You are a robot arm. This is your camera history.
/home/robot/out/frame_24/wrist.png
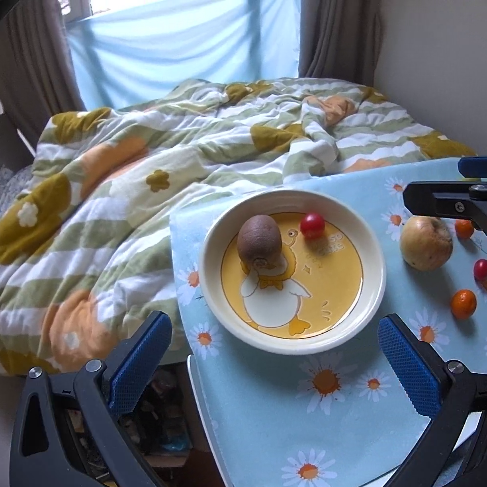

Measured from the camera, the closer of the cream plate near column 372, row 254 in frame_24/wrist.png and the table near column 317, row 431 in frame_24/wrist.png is the table.
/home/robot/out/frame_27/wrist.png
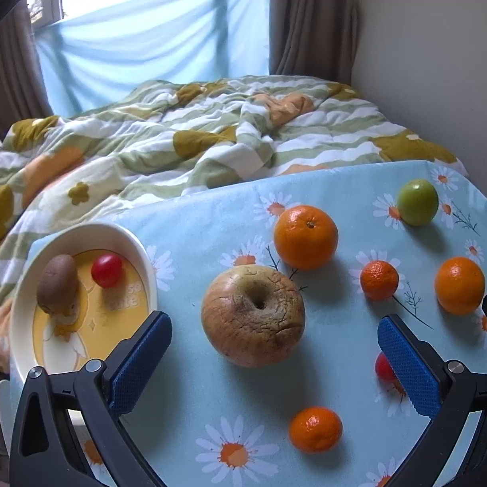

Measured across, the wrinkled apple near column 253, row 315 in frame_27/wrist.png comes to 6.7 cm.
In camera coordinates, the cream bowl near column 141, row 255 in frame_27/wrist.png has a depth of 18.7 cm.
